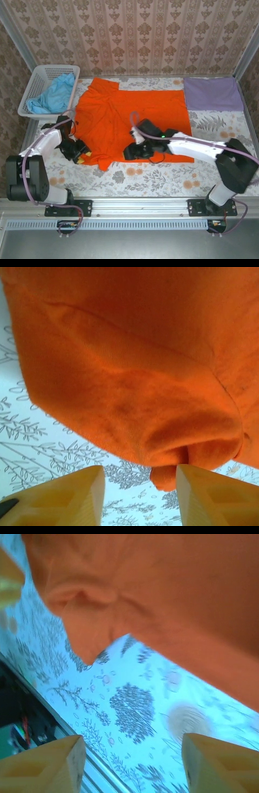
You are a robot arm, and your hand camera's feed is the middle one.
Q1. does the gripper's pointing line pass within 2 cm of the orange t-shirt seen at (151,364)
Reply YES or NO.
A1. NO.

Q2. Please estimate how far the orange t-shirt seen at (151,364) lies ahead of the gripper tips along its pointing axis. Use cm. Roughly is fine.
A2. About 2 cm.

